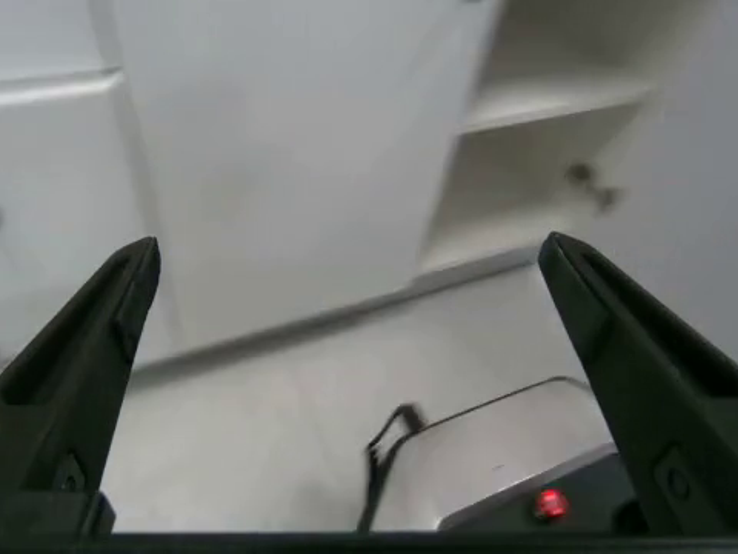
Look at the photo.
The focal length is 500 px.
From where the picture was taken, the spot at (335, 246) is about 693 millimetres away.
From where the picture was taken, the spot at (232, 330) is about 711 millimetres away.
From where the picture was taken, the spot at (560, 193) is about 995 millimetres away.
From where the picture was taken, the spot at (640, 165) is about 862 millimetres away.
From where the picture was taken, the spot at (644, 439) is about 94 millimetres away.
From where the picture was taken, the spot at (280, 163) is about 547 millimetres away.
